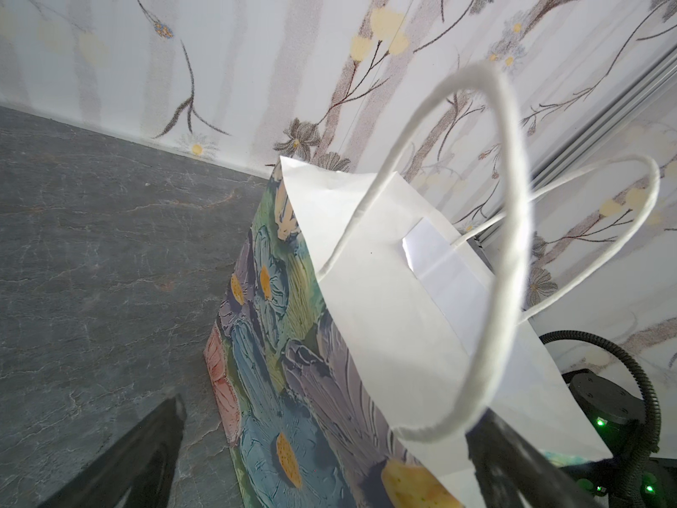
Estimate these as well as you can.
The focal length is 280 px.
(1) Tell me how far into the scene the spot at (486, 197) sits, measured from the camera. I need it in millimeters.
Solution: About 888 mm.
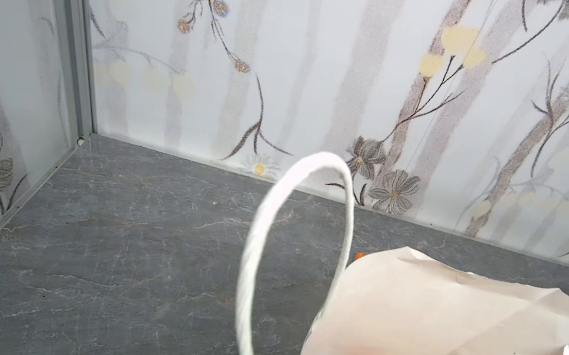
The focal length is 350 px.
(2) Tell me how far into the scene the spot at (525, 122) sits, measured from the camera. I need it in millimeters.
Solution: About 634 mm.
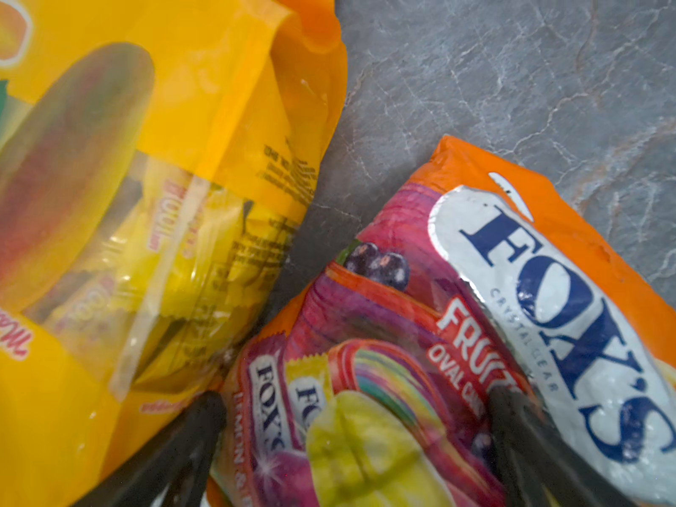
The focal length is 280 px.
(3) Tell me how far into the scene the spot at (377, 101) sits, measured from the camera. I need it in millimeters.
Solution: About 126 mm.
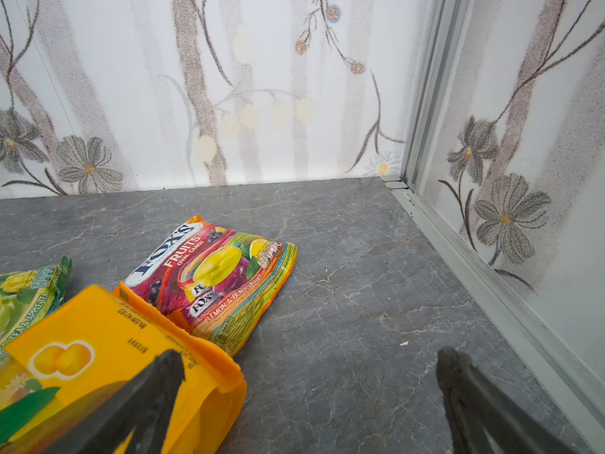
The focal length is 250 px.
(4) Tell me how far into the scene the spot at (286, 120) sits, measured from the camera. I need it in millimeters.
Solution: About 458 mm.
